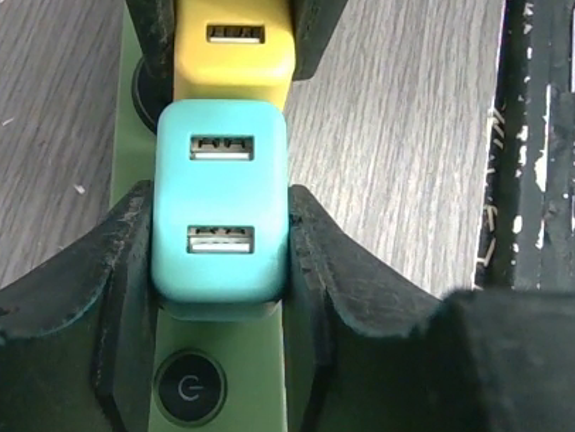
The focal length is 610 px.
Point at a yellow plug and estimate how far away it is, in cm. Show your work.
Pixel: (234, 43)
Opposite edges: (176, 15), (290, 18)
Size in pixels = √((290 − 176)² + (18 − 15)²) = 114 px
Actual size ≈ 2.4 cm
Depth = focal length × actual size / size in pixels = 610 × 2.4 / 114 = 12.8 cm
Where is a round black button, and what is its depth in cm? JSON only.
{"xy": [189, 376], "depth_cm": 14.7}
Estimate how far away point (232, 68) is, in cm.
12.6
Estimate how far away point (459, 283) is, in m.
0.19
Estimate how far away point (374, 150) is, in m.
0.20
